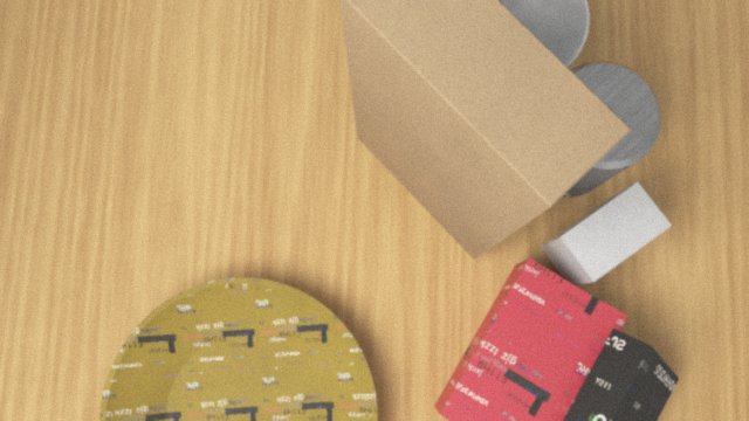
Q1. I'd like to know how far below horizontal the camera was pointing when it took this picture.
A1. 81°.

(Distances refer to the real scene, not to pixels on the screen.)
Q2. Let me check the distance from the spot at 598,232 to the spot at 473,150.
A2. 19.8 centimeters.

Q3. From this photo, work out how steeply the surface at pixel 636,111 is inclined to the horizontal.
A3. 0°.

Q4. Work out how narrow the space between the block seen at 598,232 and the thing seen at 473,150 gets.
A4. 2.8 centimeters.

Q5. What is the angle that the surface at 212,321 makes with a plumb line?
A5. 60°.

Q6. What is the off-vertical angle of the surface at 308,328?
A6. 58°.

